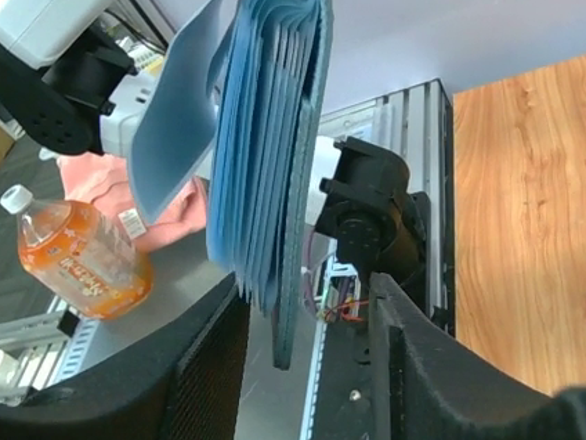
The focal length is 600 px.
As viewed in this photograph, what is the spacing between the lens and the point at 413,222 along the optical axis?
58.2 centimetres

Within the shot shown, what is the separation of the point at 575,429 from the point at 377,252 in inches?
18.81

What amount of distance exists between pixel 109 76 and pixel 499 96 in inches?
17.51

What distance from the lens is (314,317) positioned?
23.98 inches

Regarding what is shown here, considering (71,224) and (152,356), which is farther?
(71,224)

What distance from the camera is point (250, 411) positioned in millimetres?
572

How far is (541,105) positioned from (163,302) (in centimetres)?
50.7

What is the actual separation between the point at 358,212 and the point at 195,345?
1.294ft

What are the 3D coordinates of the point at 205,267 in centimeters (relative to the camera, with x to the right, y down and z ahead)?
(-10.8, 5.9, 75.9)

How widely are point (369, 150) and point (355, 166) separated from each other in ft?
0.07

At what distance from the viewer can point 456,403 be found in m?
0.07

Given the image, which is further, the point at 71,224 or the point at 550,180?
the point at 71,224

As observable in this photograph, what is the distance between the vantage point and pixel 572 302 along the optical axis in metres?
0.48

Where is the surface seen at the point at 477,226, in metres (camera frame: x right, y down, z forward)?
(0.185, 0.006, 0.581)

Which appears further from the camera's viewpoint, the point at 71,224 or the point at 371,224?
the point at 71,224

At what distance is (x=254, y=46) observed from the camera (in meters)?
0.12

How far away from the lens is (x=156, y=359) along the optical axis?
0.303 ft

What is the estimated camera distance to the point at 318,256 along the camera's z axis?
666 millimetres

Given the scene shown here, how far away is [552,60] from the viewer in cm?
71.7

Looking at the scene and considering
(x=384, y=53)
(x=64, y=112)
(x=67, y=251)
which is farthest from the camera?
(x=384, y=53)

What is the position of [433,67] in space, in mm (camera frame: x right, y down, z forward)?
(184, -200, 762)

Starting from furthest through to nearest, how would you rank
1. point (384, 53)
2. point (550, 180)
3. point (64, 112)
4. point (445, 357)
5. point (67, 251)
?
1. point (384, 53)
2. point (67, 251)
3. point (550, 180)
4. point (64, 112)
5. point (445, 357)

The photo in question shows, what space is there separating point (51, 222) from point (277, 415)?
1.136 feet
